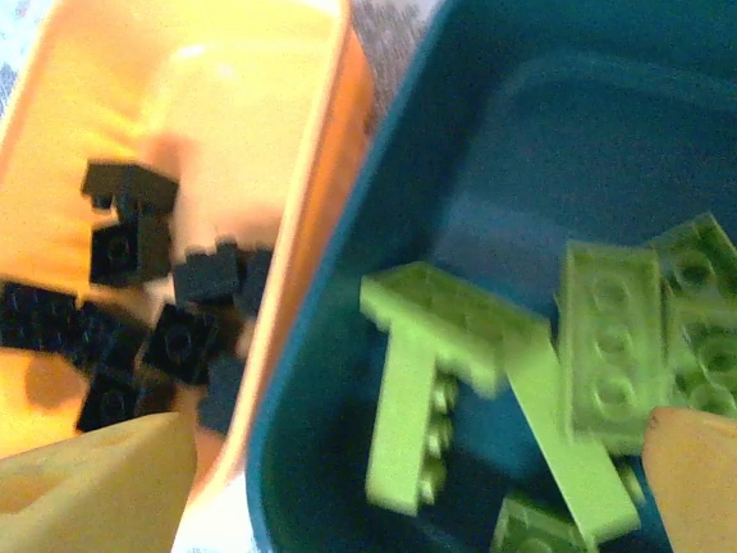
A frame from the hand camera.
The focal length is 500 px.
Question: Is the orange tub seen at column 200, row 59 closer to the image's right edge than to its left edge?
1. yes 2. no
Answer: 2.

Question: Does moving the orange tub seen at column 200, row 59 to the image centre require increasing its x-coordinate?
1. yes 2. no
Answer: 1.

